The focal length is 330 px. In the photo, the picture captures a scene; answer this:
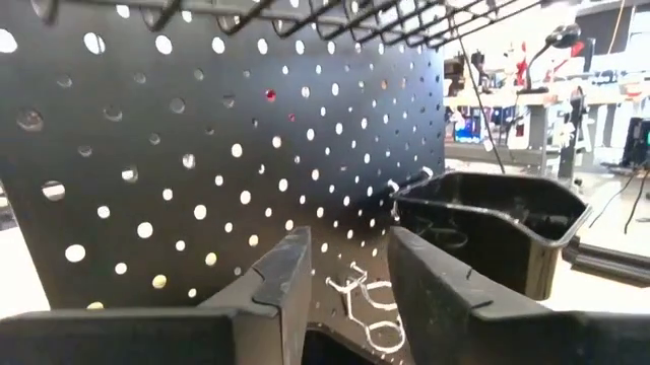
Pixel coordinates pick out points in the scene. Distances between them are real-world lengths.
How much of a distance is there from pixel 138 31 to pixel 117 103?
3.1cm

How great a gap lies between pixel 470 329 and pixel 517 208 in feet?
0.789

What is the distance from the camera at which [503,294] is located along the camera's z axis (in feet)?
0.212

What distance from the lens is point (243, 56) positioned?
0.165 m

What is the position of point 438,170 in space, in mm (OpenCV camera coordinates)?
(105, -14, 313)

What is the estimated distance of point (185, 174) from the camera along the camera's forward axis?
15.2 centimetres

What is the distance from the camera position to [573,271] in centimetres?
52.1

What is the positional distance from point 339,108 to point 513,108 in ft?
6.340

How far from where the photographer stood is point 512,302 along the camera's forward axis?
6.1 cm

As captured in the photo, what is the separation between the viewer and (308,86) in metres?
0.196

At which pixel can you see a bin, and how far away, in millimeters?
(488, 223), 195 millimeters

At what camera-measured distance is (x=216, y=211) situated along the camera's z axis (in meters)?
0.165

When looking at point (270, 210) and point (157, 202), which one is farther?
point (270, 210)

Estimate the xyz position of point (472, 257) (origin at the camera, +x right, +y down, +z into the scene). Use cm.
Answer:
(9.4, 4.6, 21.2)

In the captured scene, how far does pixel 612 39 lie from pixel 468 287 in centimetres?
446.9

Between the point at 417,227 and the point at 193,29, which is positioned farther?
the point at 417,227

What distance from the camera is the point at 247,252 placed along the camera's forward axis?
0.180 metres

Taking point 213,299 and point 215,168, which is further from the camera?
point 215,168
